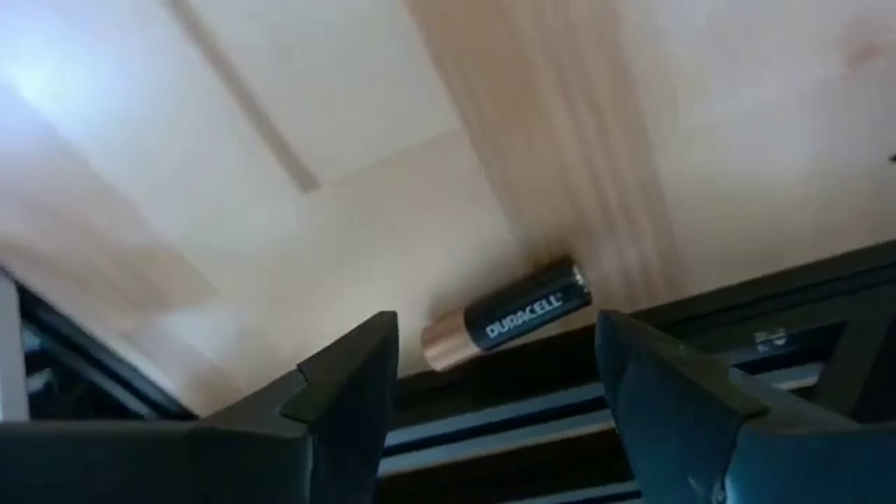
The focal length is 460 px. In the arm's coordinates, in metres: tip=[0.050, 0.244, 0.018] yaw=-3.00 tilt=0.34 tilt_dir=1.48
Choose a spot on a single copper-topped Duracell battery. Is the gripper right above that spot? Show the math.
Single copper-topped Duracell battery: at (507, 315)
Spot straight below the gripper: (499, 269)
Gap right in the picture ≈ 0.003 m
Gap up in the picture ≈ -0.007 m
Picture right, in the arm's axes = (cos(yaw), sin(yaw)) = (cos(-3.00), sin(-3.00)) = (-0.990, -0.141)
Picture up, in the arm's axes = (-sin(yaw), cos(yaw)) = (0.141, -0.990)
Move = gap right * picture right + gap up * picture up = 0.003 * (-0.990, -0.141) + (-0.007) * (0.141, -0.990) = (-0.004, 0.007) m
Goal = tip + move = (0.050, 0.244) + (-0.004, 0.007) = (0.046, 0.251) m
Distance to move = sqrt((-0.004)^2 + 0.007^2) = 0.008 m
Lined up (within 0.02 m)? 0.008 < 0.02, so yes
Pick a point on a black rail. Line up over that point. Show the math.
Black rail: at (805, 297)
Spot straight below the gripper: (499, 269)
Gap right in the picture ≈ 0.080 m
Gap up in the picture ≈ 0.001 m
Picture right, in the arm's axes = (cos(yaw), sin(yaw)) = (cos(-3.00), sin(-3.00)) = (-0.990, -0.141)
Picture up, in the arm's axes = (-sin(yaw), cos(yaw)) = (0.141, -0.990)
Move = gap right * picture right + gap up * picture up = 0.080 * (-0.990, -0.141) + 0.001 * (0.141, -0.990) = (-0.079, -0.012) m
Goal = tip + move = (0.050, 0.244) + (-0.079, -0.012) = (-0.029, 0.232) m
Distance to move = sqrt((-0.079)^2 + (-0.012)^2) = 0.080 m
Lined up already (within 0.02 m)? 0.080 >= 0.02, so no
